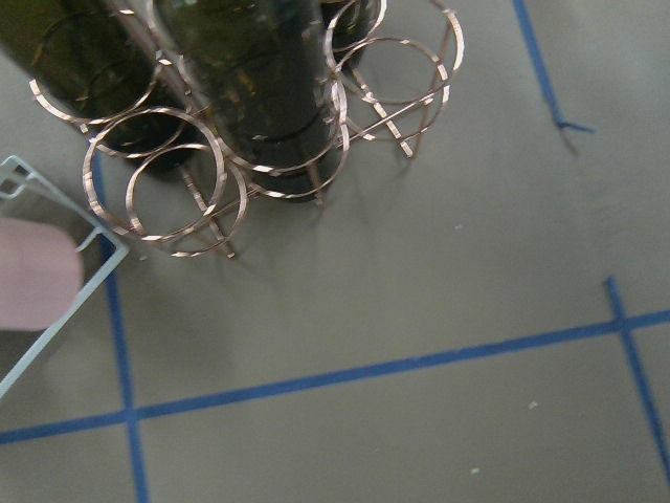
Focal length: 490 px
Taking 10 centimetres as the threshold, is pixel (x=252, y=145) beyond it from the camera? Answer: yes
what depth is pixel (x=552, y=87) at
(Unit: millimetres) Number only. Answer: 420
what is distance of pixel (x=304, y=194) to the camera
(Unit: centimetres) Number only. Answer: 37.7
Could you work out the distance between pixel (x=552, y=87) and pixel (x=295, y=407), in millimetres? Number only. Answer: 345
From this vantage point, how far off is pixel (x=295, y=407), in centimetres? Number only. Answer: 38.4
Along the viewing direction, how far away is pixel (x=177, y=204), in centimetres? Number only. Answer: 41.1
